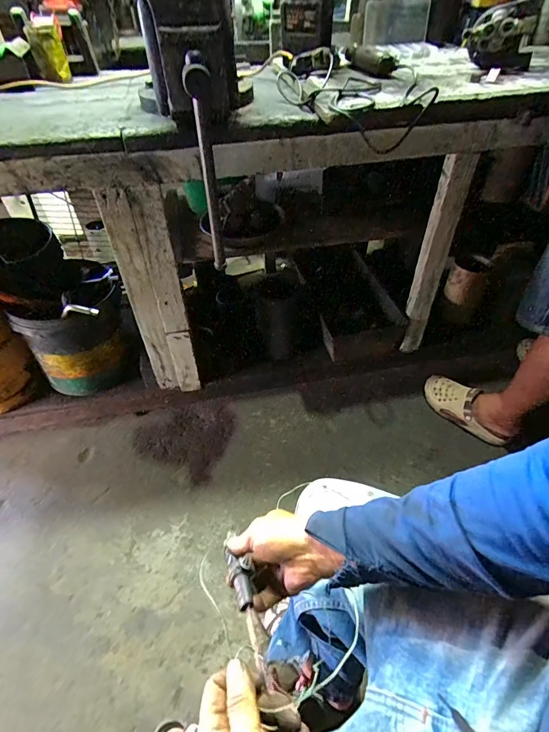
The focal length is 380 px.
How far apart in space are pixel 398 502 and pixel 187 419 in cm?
99.0

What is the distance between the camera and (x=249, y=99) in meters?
0.84

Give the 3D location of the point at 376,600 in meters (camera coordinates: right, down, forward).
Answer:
(0.114, 0.262, 0.436)

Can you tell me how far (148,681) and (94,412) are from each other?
750 mm

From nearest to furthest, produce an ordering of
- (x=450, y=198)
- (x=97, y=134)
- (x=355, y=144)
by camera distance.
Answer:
1. (x=97, y=134)
2. (x=355, y=144)
3. (x=450, y=198)

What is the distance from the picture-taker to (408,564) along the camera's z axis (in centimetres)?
36.0

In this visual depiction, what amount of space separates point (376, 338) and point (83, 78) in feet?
3.89

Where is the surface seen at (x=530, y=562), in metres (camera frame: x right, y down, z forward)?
(0.206, 0.158, 0.312)

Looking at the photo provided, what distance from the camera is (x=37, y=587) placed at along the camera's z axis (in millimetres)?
962

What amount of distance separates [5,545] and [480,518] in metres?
1.17

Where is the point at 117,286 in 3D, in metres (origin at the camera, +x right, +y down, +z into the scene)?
(-0.464, -0.234, 1.135)

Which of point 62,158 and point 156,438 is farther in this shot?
point 156,438

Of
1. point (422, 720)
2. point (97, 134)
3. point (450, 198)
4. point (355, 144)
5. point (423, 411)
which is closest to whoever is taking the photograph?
point (422, 720)

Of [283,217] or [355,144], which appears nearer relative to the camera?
[355,144]

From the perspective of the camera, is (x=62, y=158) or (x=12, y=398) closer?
(x=62, y=158)

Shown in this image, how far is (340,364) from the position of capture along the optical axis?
141.4 cm

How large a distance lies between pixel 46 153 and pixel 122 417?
801 mm

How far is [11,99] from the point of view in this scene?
0.95m

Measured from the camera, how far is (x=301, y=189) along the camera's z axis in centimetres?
100.5

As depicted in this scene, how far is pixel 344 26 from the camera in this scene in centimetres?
107.1

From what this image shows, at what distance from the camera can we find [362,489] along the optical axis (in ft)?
1.83

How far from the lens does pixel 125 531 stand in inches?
40.83

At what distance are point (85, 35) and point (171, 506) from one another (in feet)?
4.28
